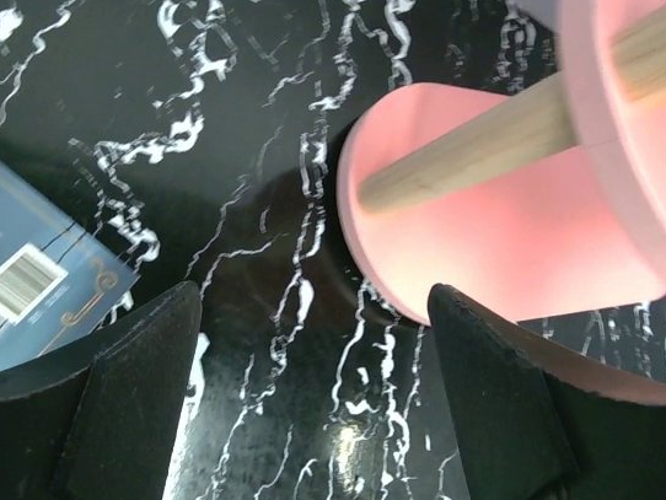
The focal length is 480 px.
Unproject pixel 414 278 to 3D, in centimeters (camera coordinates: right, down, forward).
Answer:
(5.3, 1.8, 31.2)

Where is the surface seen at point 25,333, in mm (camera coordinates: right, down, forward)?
(-140, 38, 215)

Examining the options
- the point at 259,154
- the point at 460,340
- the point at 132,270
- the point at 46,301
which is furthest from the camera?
the point at 259,154

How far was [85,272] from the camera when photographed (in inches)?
9.12

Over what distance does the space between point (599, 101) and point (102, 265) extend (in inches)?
8.92

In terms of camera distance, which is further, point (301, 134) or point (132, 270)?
point (301, 134)

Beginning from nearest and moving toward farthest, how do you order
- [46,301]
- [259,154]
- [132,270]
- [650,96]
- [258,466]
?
[650,96]
[46,301]
[132,270]
[258,466]
[259,154]

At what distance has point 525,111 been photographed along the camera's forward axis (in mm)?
184

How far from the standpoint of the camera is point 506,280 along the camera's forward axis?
35.3 cm

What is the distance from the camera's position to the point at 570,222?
39.8cm

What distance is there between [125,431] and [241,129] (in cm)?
23.9

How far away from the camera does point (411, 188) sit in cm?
25.5

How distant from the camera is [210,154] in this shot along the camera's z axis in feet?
0.951

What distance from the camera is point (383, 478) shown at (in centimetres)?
31.1

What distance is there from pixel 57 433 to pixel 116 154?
0.741 feet

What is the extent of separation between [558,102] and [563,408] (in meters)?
0.133

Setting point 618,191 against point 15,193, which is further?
point 15,193

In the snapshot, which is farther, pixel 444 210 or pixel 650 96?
pixel 444 210

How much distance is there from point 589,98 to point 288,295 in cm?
19.7

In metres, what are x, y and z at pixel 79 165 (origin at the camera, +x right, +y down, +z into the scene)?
(-0.137, -0.046, 0.254)

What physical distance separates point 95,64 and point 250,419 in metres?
0.221

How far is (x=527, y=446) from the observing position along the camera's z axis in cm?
8.5

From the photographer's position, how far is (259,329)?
0.287m
